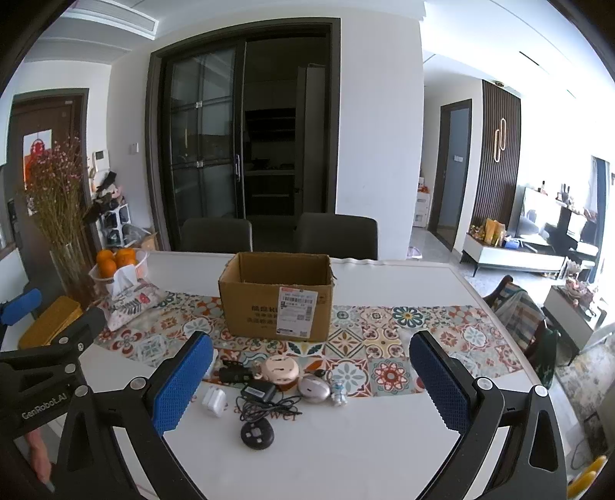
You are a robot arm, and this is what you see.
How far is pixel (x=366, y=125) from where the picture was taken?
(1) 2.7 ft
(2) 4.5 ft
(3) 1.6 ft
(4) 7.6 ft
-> 2
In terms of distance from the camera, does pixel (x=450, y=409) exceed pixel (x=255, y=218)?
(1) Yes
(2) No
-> 2
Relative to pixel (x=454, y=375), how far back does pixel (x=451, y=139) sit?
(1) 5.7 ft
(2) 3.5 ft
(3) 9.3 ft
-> 3
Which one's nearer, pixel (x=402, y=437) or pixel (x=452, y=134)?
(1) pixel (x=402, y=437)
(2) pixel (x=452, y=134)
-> 1
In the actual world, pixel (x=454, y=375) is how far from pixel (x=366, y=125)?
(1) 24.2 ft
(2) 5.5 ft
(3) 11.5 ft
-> 2
